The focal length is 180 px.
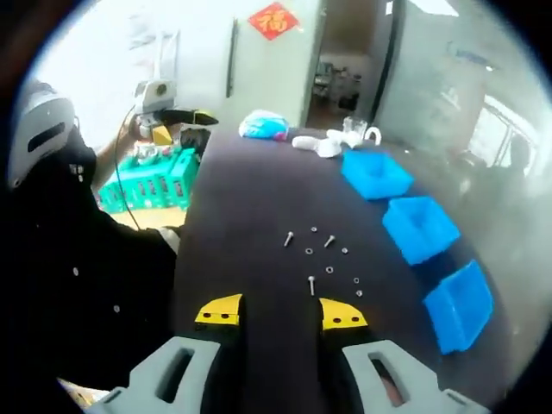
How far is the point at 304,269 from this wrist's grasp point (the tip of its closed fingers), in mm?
104

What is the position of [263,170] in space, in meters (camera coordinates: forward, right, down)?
(0.385, -0.048, -0.092)

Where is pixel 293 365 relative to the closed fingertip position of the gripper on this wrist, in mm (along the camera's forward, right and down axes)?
(13, -3, 102)

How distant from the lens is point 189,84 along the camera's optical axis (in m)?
1.18

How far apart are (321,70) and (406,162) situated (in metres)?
1.17

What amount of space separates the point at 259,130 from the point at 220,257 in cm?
40.1

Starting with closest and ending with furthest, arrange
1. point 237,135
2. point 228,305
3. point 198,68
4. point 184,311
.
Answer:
point 228,305 < point 184,311 < point 237,135 < point 198,68

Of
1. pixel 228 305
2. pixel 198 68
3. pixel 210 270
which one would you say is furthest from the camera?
pixel 198 68

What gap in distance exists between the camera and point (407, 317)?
182 millimetres

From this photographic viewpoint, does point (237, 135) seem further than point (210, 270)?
Yes

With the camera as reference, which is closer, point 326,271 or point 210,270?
point 210,270

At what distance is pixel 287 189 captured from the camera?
1.134ft

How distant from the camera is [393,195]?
382mm

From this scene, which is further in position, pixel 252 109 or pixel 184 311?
pixel 252 109

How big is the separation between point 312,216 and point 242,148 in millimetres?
280

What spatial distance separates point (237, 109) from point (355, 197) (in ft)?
5.07

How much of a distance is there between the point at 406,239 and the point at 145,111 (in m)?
0.48

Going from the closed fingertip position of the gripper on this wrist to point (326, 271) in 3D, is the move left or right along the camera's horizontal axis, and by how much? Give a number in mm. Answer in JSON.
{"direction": "right", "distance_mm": 43}

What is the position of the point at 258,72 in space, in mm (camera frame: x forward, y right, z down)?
(1212, -235, -1210)

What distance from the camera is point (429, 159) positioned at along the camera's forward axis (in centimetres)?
49.4

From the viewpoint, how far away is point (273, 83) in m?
1.30

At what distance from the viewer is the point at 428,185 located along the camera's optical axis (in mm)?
497

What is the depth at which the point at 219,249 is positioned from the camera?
23.2cm

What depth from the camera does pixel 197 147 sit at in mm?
1364

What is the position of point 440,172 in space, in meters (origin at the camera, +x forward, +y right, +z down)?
(0.556, 0.654, -0.171)

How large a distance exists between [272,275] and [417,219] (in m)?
0.34

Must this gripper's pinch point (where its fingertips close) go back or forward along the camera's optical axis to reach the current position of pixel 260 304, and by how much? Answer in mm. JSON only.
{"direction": "forward", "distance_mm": 60}
